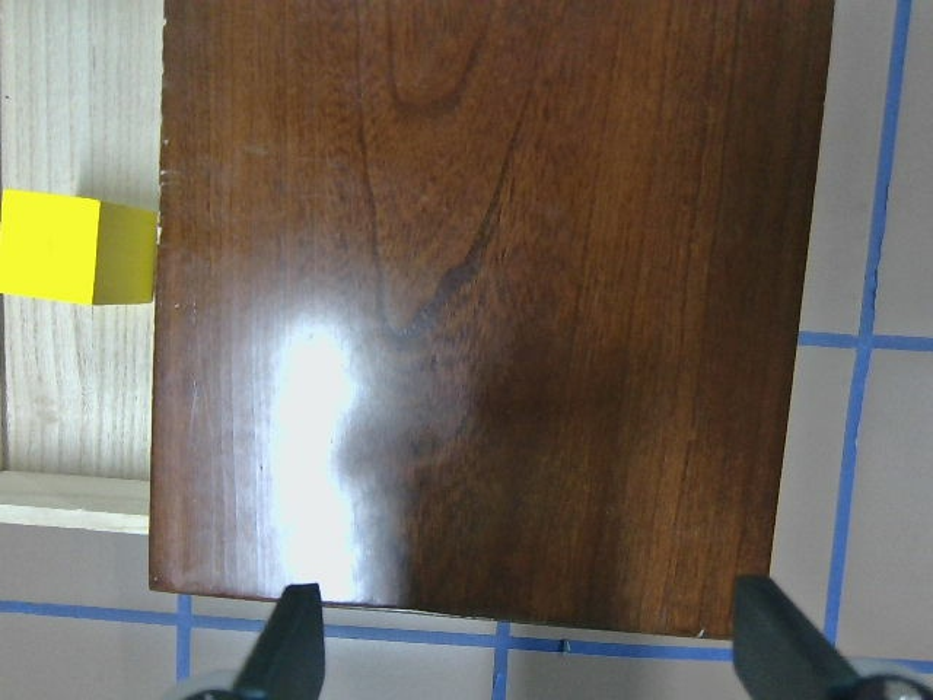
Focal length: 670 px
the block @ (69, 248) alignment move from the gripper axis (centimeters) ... left: 21, up: 9
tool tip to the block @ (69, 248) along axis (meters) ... 0.17
